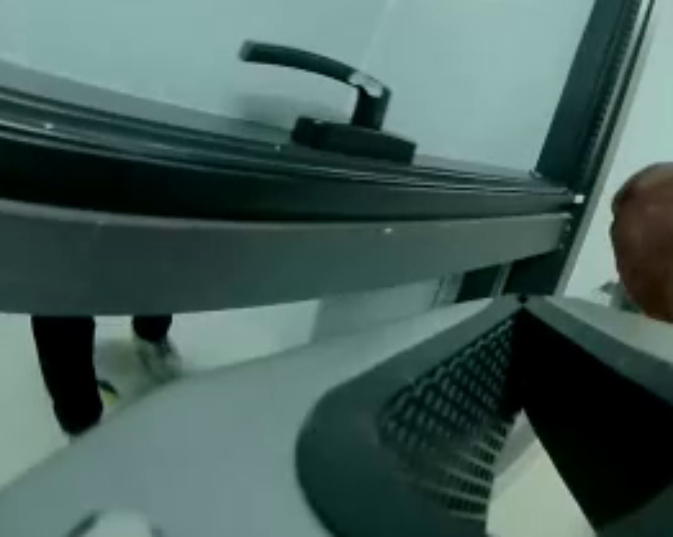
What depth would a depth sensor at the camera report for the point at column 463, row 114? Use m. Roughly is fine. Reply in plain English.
Roughly 0.43 m.
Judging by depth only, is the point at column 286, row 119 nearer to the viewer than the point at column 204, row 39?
No
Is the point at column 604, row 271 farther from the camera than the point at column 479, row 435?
Yes
